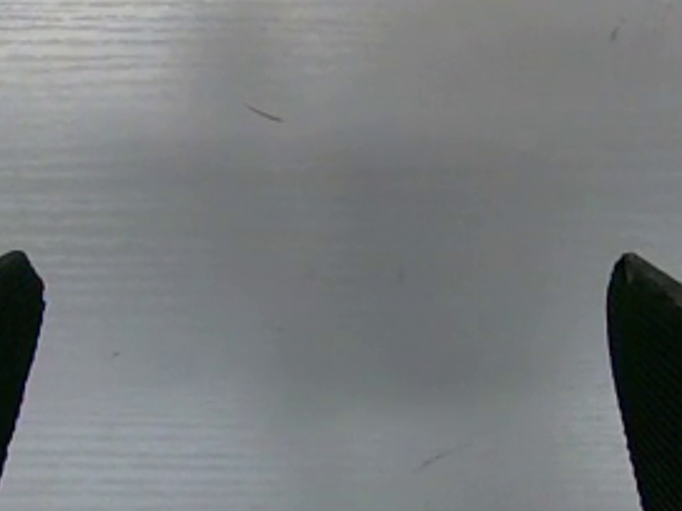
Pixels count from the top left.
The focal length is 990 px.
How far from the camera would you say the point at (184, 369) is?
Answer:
0.319 metres
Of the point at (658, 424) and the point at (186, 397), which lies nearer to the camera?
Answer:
The point at (658, 424)
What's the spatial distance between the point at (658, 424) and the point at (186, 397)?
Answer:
0.218 metres
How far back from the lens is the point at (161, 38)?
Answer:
0.297 metres
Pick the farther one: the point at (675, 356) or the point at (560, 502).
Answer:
The point at (560, 502)
